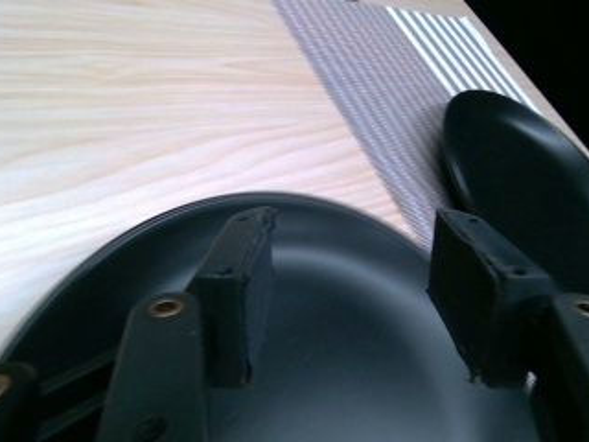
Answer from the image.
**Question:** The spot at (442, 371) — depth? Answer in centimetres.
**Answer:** about 18.9 centimeters

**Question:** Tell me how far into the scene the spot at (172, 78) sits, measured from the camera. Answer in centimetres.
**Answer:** about 24.6 centimeters

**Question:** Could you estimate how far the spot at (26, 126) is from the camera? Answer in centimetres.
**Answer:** about 19.4 centimeters

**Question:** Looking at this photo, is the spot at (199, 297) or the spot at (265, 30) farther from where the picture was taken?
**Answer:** the spot at (265, 30)

